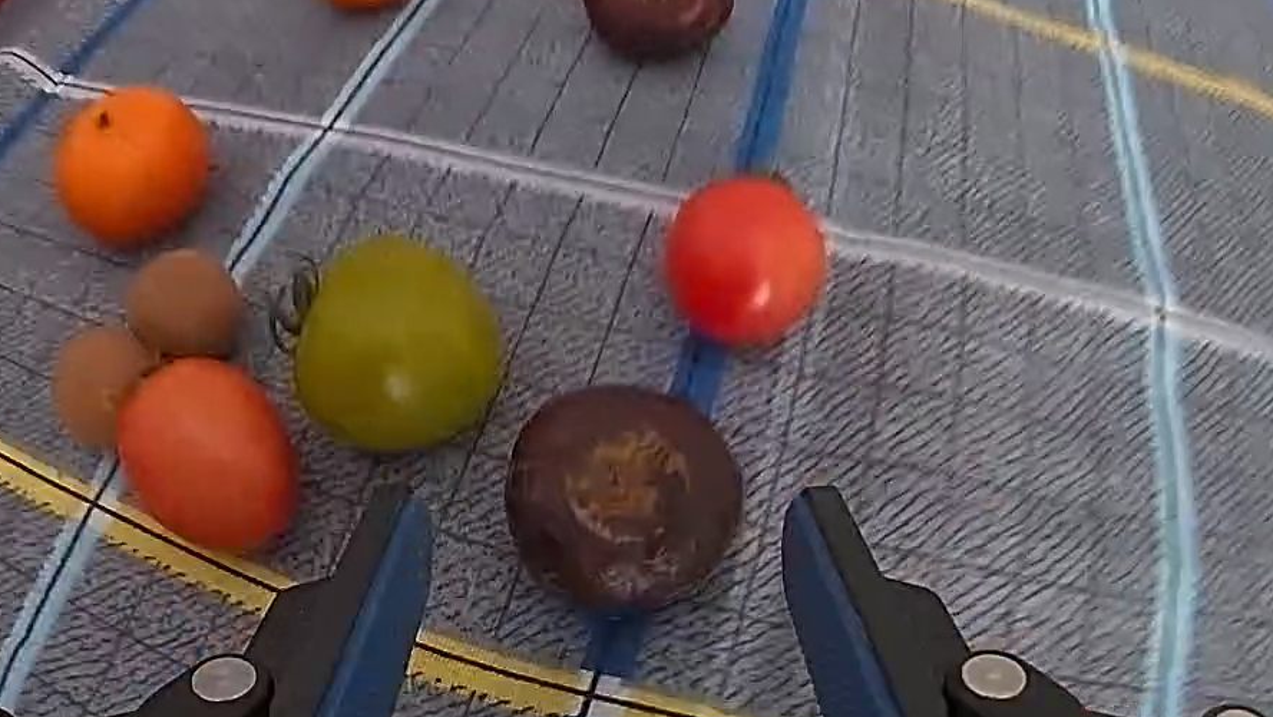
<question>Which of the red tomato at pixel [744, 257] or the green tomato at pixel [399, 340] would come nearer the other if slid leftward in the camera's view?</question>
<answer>the red tomato</answer>
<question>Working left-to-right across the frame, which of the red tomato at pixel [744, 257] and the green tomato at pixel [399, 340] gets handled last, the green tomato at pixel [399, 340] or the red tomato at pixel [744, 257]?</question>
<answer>the red tomato</answer>
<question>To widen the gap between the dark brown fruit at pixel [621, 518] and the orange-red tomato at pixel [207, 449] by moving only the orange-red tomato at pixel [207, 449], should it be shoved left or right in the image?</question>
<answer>left</answer>
